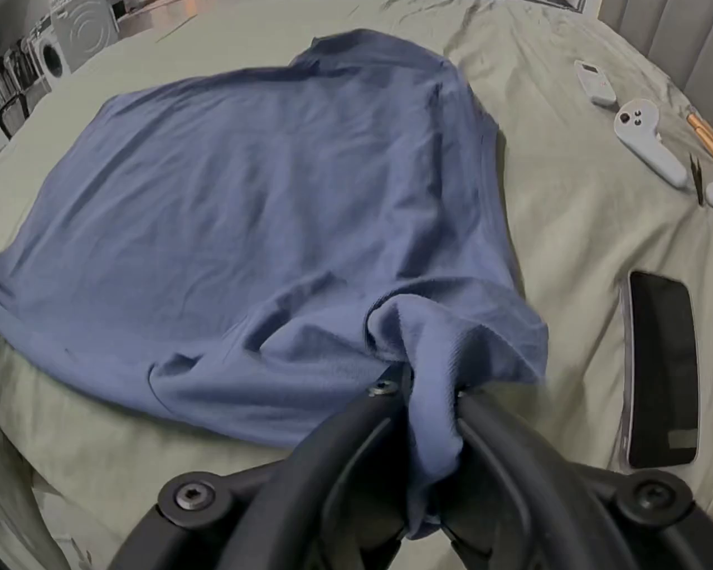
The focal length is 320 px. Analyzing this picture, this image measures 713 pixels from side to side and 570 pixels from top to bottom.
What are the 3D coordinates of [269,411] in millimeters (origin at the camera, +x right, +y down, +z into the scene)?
(-56, 78, 186)

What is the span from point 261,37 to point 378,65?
1.062 feet

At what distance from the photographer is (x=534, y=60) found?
358 millimetres

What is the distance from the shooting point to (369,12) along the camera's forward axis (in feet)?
1.644

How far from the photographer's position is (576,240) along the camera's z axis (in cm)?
21.8

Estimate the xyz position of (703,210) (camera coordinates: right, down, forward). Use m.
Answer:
(0.400, -0.070, 0.203)

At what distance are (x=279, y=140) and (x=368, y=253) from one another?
0.174 meters

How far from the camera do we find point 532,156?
265 millimetres

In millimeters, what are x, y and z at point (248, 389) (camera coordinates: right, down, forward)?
(-68, 64, 185)

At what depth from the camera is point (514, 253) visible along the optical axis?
22.3 cm

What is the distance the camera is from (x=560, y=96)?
1.013 ft

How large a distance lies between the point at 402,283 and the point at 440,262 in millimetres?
46

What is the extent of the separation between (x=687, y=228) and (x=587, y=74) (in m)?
0.306

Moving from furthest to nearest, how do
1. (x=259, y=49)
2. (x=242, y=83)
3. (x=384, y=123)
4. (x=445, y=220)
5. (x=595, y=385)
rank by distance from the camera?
(x=259, y=49) → (x=242, y=83) → (x=384, y=123) → (x=445, y=220) → (x=595, y=385)

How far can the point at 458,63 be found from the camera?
35.8cm

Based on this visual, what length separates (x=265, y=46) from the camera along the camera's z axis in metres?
0.450

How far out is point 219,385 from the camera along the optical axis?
0.612ft

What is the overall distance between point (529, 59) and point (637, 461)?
1.792ft

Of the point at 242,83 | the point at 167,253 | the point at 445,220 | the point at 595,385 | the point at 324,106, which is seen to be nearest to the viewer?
the point at 595,385

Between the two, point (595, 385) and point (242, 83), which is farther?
point (242, 83)

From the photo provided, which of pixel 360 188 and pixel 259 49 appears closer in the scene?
pixel 360 188

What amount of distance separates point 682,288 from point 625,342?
3.60 inches

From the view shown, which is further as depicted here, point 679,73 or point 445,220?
point 679,73
